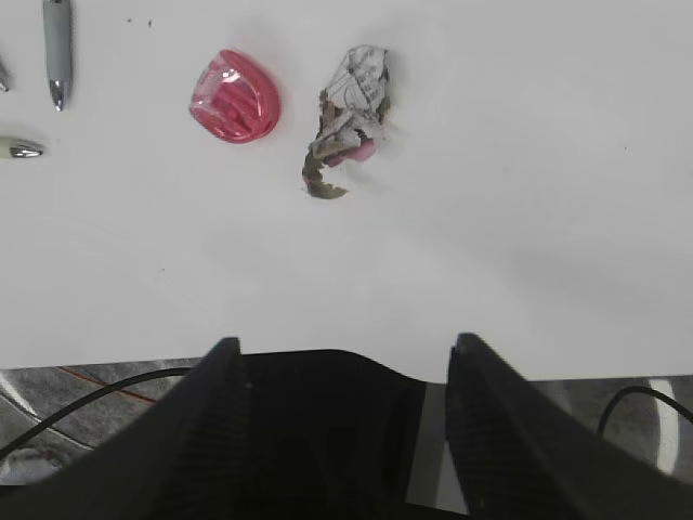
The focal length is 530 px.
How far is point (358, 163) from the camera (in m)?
0.27
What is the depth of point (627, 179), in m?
0.24
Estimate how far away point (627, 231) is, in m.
0.25
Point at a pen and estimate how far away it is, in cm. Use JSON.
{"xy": [54, 67], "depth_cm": 27.9}
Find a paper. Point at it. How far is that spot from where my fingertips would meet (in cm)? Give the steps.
Where the fingertips would meet: pixel (343, 350), depth ≈ 12.1 cm
Paper: pixel (354, 102), depth ≈ 24.6 cm
Ahead = object depth − fingertip depth = 24.6 − 12.1 = 12.5 cm
Right of the fingertips ≈ 0.4 cm
Down from the fingertips ≈ -8.9 cm
Straight-line distance = √(ahead² + right² + down²) = √(12.5² + 0.4² + (-8.9)²) = 15.3 cm
